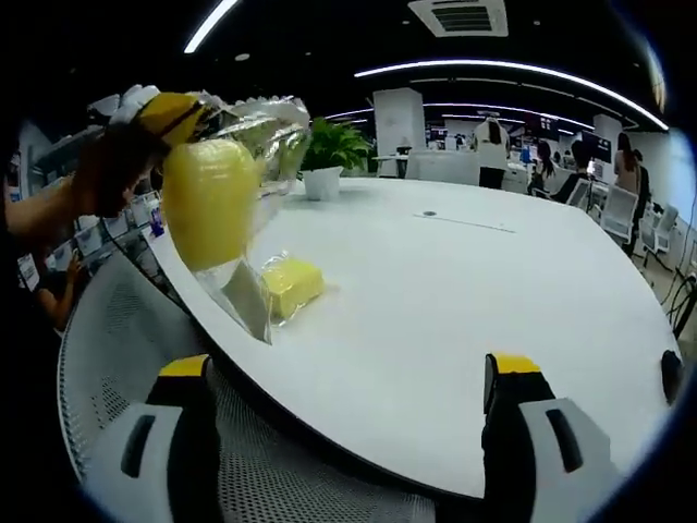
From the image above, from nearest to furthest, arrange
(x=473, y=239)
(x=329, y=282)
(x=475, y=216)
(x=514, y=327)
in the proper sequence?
(x=514, y=327), (x=329, y=282), (x=473, y=239), (x=475, y=216)

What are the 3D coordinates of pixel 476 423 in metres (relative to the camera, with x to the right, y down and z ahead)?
(0.110, 0.143, 0.139)

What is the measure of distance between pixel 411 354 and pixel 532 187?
9.402ft

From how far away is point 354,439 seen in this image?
148mm

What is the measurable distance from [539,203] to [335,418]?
105.8 centimetres

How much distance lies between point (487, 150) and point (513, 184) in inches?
24.73

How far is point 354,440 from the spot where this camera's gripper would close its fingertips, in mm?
97

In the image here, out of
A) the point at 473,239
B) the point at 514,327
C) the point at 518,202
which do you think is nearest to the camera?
the point at 514,327

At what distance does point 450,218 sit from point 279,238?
458 mm

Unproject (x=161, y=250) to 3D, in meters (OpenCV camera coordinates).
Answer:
(-0.690, -0.033, 0.634)

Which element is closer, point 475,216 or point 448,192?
point 475,216

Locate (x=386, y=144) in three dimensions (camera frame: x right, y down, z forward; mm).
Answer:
(854, -2704, 4888)

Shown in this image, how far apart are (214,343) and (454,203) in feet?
2.529

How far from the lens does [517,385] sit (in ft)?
0.197

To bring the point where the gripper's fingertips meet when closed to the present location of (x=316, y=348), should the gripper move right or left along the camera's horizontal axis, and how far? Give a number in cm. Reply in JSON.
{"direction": "left", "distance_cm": 4.9}

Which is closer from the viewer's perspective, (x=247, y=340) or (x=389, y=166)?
(x=247, y=340)

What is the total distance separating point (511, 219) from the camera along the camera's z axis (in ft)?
1.804

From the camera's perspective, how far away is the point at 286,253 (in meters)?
0.480

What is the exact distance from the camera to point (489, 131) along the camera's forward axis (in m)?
1.885

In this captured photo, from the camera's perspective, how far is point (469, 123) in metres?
4.574

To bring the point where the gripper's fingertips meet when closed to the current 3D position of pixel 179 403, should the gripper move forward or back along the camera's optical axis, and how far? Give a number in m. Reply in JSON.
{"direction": "back", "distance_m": 0.072}

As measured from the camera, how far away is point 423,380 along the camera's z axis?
193 mm

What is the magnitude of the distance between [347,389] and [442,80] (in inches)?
213.96

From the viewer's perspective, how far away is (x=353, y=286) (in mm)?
350

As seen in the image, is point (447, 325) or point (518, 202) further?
point (518, 202)

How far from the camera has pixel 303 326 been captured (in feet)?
0.922

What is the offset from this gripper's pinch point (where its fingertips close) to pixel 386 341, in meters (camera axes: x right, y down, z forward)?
(0.030, 0.038, 0.119)
